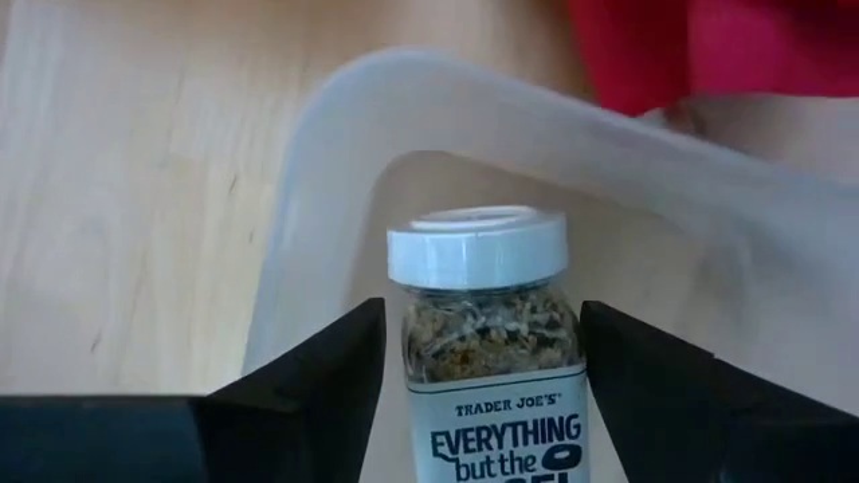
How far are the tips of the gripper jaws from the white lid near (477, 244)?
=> 3.1 cm
